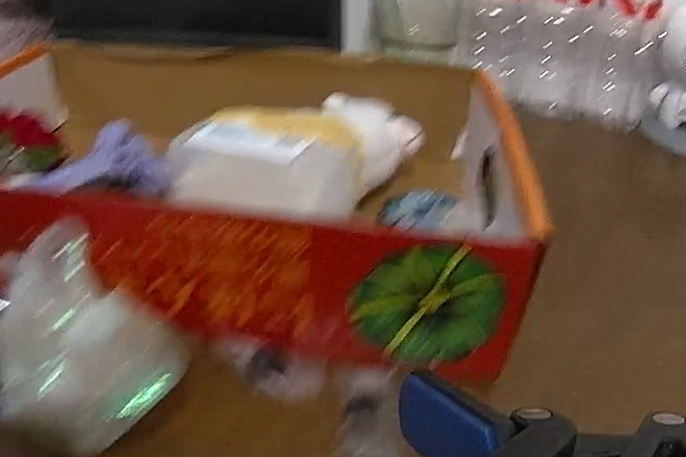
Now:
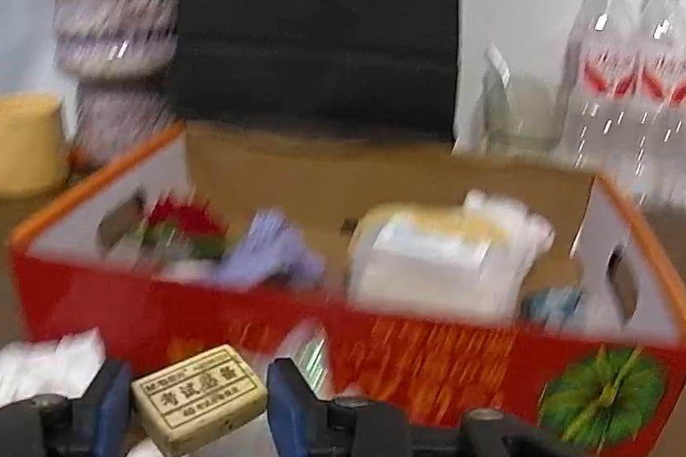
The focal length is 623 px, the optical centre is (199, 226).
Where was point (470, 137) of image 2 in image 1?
[361, 44]
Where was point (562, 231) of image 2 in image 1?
[436, 133]
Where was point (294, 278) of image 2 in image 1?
[137, 184]
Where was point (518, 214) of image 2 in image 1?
[380, 114]
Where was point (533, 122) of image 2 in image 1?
[427, 27]
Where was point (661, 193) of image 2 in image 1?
[574, 102]
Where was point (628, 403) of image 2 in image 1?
[461, 309]
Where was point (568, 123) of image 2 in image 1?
[464, 27]
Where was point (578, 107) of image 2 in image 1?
[473, 10]
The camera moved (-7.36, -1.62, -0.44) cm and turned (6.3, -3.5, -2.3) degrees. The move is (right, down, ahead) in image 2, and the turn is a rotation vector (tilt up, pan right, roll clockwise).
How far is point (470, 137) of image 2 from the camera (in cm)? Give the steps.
In image 1: (361, 44)
Lens distortion: too large to triangulate
Depth: about 58.4 cm
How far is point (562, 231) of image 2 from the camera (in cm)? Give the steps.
In image 1: (436, 133)
Lens distortion: too large to triangulate
Depth: about 40.9 cm
